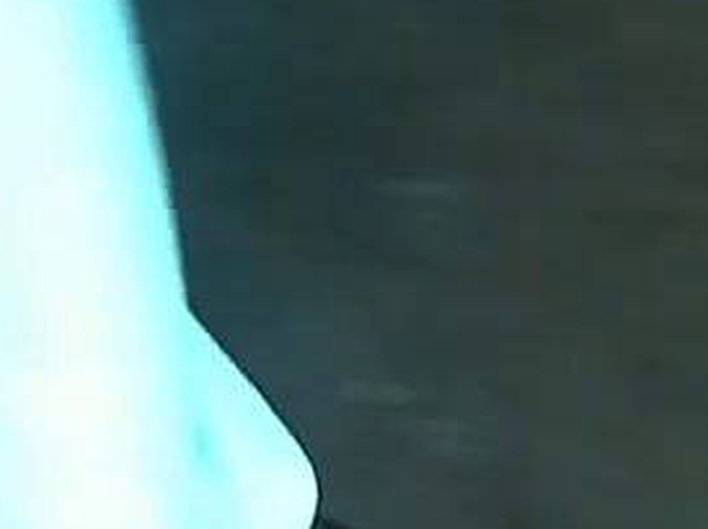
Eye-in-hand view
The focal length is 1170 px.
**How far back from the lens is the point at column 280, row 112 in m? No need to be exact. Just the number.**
0.16

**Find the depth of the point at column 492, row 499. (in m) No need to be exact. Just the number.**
0.16

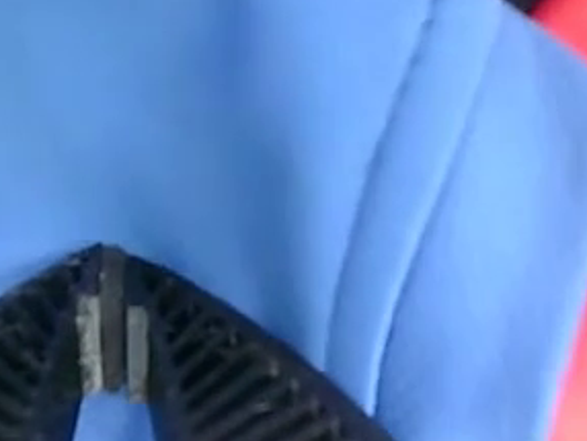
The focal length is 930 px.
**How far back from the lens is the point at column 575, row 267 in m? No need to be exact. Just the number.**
0.13

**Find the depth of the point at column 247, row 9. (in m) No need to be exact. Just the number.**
0.12

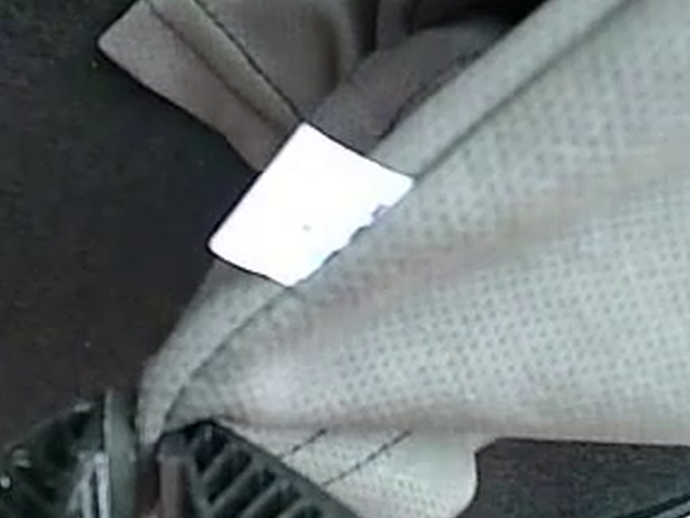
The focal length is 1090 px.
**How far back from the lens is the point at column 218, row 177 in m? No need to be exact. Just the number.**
0.19

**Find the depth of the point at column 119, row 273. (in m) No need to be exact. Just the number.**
0.20

